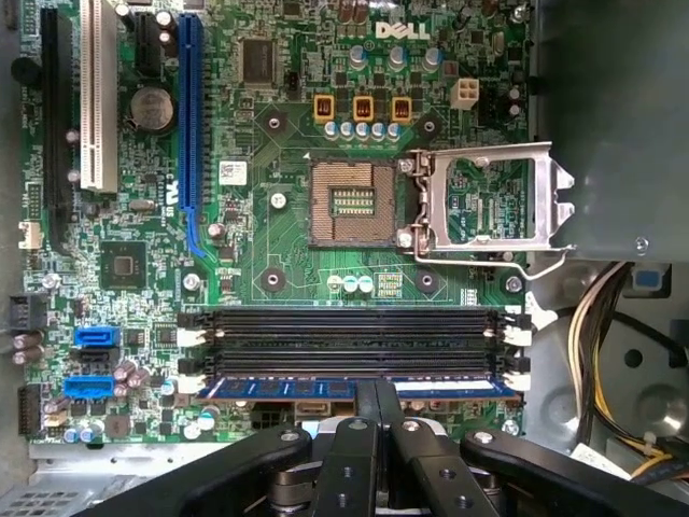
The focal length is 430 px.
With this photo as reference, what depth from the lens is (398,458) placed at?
10.3cm

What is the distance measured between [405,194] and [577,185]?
0.245 feet

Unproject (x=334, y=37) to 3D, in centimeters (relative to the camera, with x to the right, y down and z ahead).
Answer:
(-0.5, -10.8, 20.3)

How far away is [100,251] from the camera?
0.663 ft

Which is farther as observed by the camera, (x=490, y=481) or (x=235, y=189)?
(x=235, y=189)

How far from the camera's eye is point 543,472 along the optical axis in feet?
0.298

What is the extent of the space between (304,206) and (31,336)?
0.140m

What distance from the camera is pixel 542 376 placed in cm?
22.2

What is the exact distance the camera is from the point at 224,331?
0.654 ft

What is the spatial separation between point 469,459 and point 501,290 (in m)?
0.121

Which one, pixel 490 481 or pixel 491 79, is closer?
pixel 490 481

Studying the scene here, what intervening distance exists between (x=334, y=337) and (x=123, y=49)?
16.8 cm

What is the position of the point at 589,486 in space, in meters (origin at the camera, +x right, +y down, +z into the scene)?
(0.049, 0.044, 0.084)

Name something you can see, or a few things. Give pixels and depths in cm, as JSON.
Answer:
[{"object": "ram", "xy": [322, 388], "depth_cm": 18.7}]

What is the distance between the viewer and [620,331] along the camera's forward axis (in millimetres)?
223

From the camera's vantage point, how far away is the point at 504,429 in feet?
0.694

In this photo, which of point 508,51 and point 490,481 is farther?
point 508,51

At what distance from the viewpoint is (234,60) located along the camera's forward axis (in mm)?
202
